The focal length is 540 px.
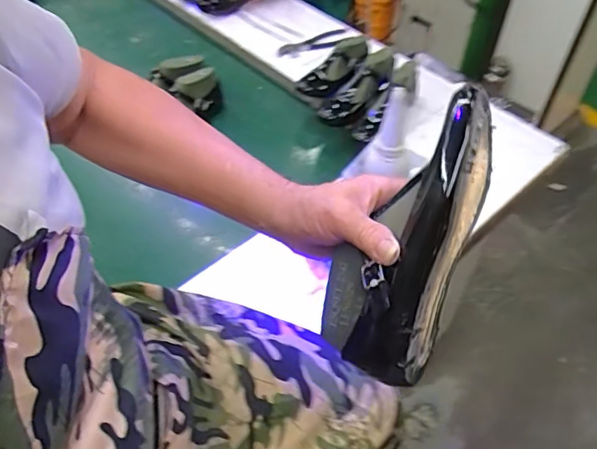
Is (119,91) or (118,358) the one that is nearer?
(118,358)

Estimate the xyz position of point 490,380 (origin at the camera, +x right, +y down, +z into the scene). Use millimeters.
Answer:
(565, 458, 1586)

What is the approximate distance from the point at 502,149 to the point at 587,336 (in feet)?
2.95

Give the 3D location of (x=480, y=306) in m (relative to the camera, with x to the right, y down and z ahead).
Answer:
(0.574, 0.260, 1.704)

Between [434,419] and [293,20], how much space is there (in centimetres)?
112.8

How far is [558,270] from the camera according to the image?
71.26 inches

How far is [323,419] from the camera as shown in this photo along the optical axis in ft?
2.05

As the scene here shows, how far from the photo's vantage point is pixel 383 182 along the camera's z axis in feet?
1.54

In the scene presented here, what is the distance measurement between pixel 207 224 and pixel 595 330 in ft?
4.32

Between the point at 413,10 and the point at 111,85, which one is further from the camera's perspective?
the point at 413,10

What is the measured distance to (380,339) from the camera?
415 mm

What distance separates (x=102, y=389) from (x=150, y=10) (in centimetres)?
141.0

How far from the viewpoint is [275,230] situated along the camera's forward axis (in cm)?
48.0

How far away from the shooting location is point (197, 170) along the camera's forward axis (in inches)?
19.01

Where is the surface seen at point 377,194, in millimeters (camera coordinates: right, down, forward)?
(68, -26, 465)

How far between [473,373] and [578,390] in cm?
29.2

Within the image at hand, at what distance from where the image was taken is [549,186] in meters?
2.04

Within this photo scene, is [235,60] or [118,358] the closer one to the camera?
[118,358]

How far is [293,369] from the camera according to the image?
0.64 metres

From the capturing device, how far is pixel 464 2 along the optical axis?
1880mm

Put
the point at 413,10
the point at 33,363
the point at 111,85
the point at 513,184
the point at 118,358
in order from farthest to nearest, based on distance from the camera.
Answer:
the point at 413,10 → the point at 513,184 → the point at 111,85 → the point at 118,358 → the point at 33,363

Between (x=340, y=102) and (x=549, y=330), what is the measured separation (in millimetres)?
1070

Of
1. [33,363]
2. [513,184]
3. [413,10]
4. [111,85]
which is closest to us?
[33,363]
